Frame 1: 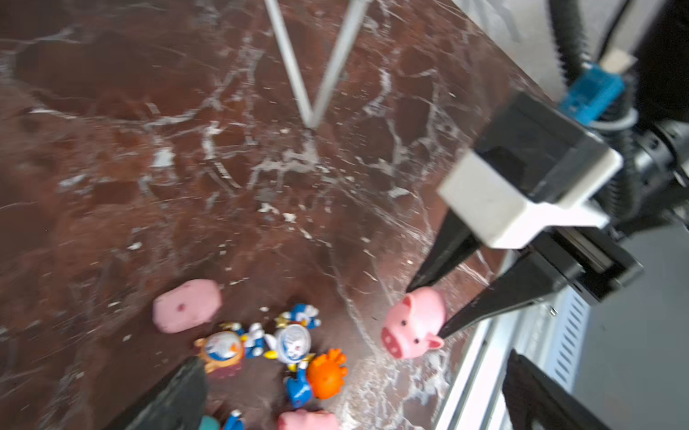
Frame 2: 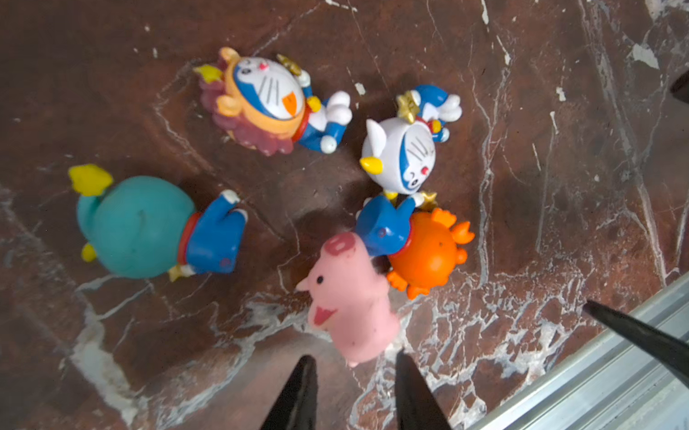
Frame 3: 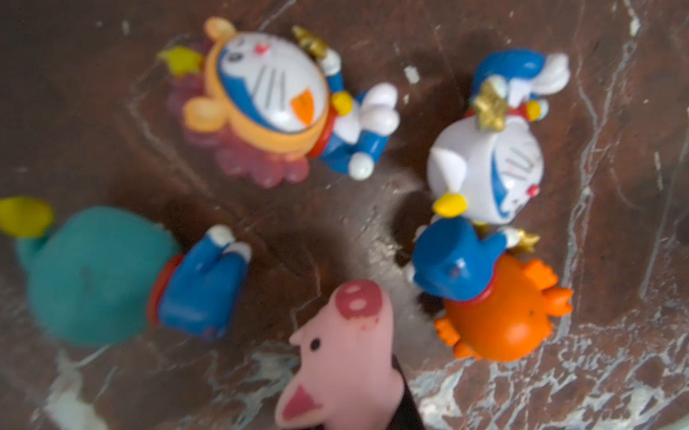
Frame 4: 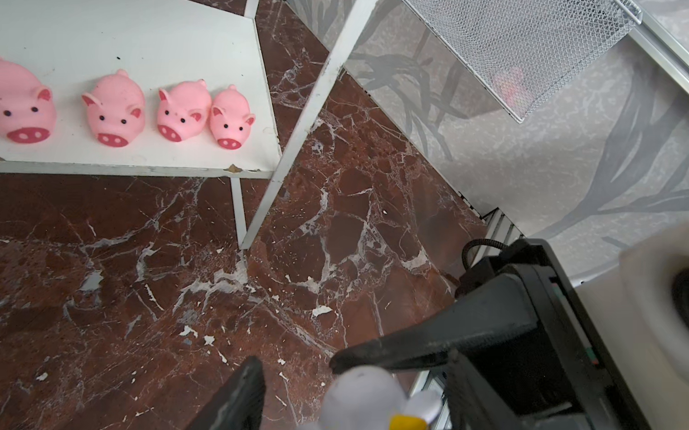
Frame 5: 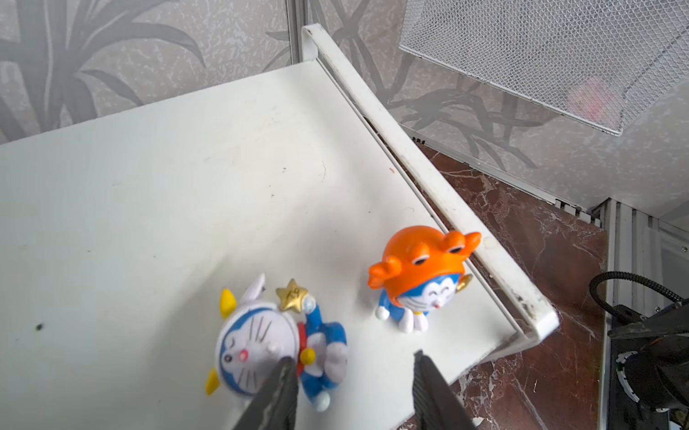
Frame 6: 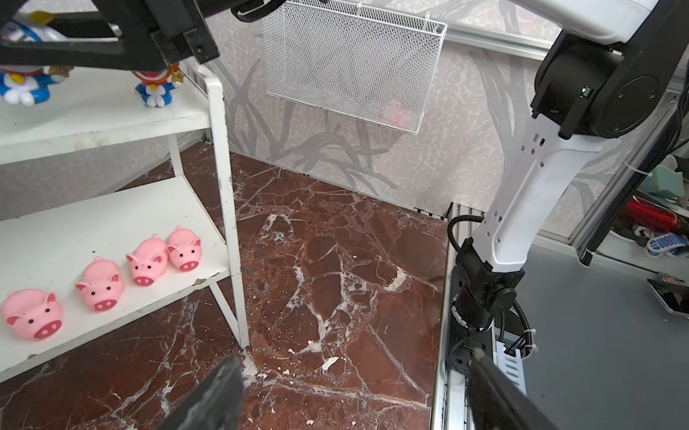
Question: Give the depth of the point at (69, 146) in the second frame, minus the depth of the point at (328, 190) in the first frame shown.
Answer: -22.6 cm.

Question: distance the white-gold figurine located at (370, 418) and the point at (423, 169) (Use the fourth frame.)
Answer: Approx. 59.5 cm.

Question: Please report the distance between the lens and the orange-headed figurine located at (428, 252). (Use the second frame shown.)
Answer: Approx. 12.0 cm.

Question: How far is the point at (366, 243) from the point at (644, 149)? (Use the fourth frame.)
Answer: Approx. 49.2 cm.

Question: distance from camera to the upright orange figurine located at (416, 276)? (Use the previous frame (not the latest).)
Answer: Approx. 9.8 cm.

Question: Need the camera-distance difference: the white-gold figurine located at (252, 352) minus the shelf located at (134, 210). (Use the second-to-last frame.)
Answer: Approx. -5.2 cm.

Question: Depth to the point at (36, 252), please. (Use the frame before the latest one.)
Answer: Approx. 13.7 cm.

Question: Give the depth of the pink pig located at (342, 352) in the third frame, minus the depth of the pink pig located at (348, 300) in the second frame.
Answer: -3.7 cm.

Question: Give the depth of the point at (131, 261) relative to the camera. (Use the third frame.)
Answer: Approx. 6.8 cm.

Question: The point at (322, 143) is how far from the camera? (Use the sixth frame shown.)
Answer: Approx. 82.2 cm.

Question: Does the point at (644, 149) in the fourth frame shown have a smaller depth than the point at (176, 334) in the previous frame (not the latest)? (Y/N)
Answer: N.

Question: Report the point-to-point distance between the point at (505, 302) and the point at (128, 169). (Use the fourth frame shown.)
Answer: Approx. 24.4 cm.

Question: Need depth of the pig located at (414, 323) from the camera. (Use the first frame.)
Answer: Approx. 17.5 cm.

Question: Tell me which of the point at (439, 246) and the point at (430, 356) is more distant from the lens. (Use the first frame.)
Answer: The point at (430, 356).

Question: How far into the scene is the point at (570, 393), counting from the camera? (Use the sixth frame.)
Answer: Approx. 45.8 cm.

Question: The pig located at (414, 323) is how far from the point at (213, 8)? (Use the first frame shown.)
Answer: Approx. 39.7 cm.

